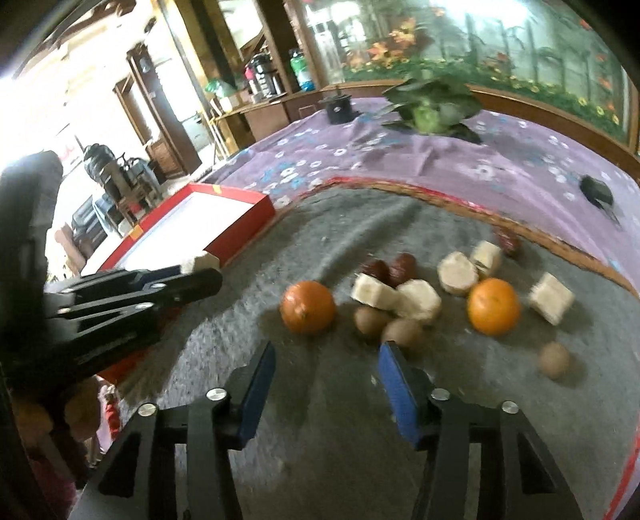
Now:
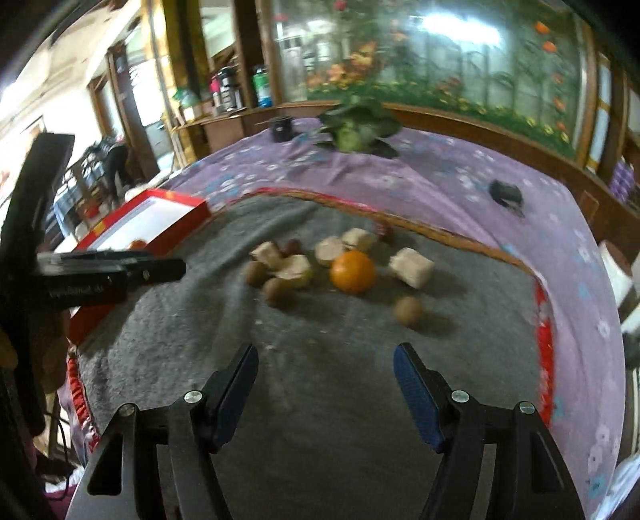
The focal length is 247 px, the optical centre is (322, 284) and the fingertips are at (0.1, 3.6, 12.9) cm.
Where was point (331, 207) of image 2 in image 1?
[437, 206]
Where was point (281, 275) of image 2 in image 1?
[404, 313]
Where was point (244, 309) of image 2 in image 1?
[350, 358]
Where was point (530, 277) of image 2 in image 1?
[637, 301]
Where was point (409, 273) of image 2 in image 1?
[552, 307]
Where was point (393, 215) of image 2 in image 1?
[510, 219]
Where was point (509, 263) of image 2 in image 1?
[621, 285]
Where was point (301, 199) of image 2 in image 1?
[395, 193]
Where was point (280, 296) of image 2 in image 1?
[408, 345]
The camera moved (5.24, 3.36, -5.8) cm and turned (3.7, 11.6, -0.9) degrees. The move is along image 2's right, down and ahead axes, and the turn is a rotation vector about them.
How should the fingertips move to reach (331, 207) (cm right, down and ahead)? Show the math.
Same point in image 1: (437, 206)
Lens distortion: too large to triangulate
Depth: about 27.9 cm
Right of the camera: about 1.0 cm
Down from the camera: about -9.0 cm
Offset = (right, down, depth) - fingertips = (1.0, -9.0, 27.9) - (0.1, 3.6, 12.9) = (0.9, -12.6, 15.0) cm
Would the fingertips close on that exact spot? no
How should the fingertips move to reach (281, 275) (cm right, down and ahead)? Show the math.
Same point in image 1: (404, 313)
Lens distortion: small
With the camera's turn undone = (404, 313) rotated by (-3.7, -11.6, 0.9) degrees = (351, 329)
Parallax in x = 351 - 281 = 70 px
Pixels from centre = 351 - 322 = 29 px
Depth = (focal length * move right - pixels from centre * move ahead) / parallax = (247 * 5.24 - 29 * (-5.8)) / 70 = (1294.28 - (-168.2)) / 70 = 1462.48 / 70 = 20.9 cm
Right of the camera = (x - centre x) * depth / focal length = (281 - 322) * 20.9 / 247 = -3.5 cm
Down from the camera = (y - centre y) * depth / focal length = (275 - 284) * 20.9 / 247 = -0.8 cm
Offset = (right, down, depth) - fingertips = (-3.5, -0.8, 20.9) - (0.1, 3.6, 12.9) = (-3.6, -4.4, 8.0) cm
Would the fingertips close on that exact spot? no
